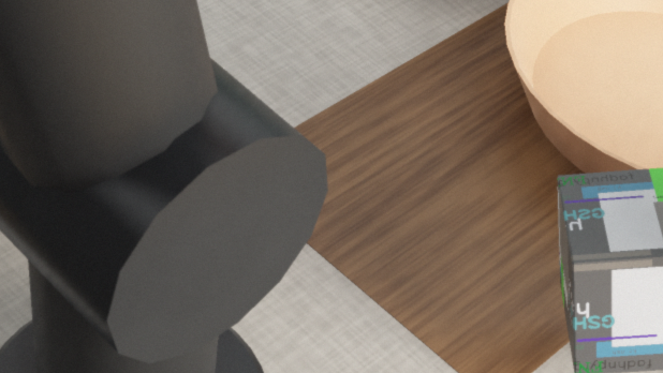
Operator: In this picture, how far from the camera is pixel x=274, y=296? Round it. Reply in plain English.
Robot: Depth: 73 cm.
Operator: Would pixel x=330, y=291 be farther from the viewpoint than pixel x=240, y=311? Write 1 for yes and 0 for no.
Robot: 1
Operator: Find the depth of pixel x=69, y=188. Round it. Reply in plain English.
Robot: Roughly 46 cm from the viewpoint.
